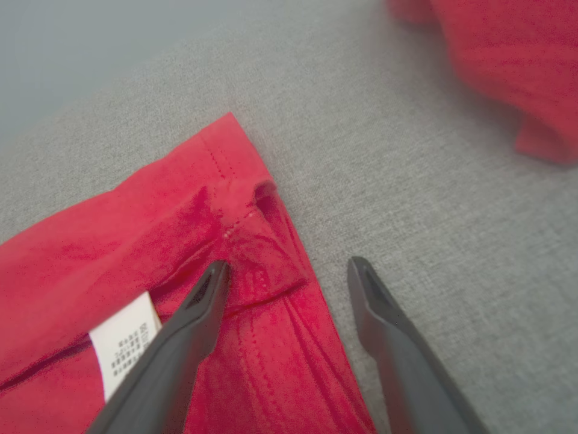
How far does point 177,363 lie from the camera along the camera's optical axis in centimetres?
6.7

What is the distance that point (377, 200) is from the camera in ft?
0.362

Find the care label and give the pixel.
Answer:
(125, 343)

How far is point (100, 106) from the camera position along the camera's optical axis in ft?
0.757

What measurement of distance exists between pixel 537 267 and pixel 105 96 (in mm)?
290

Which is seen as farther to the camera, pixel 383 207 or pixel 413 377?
pixel 383 207

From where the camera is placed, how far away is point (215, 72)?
19.6 cm

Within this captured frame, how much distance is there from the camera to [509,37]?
0.092 metres

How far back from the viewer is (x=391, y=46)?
154mm

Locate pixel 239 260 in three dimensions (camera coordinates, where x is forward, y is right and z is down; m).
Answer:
(0.103, -0.018, 0.015)

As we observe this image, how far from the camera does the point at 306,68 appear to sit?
0.543ft

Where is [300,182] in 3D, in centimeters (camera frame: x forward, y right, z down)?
(12.4, 0.5, -1.4)

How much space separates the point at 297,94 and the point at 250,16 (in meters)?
0.116

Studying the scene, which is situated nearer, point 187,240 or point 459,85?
point 187,240

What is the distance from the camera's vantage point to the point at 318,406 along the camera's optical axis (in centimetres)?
7.7

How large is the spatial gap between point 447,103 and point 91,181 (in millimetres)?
190

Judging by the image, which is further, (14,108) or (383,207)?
(14,108)

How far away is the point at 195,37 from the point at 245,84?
0.104 metres
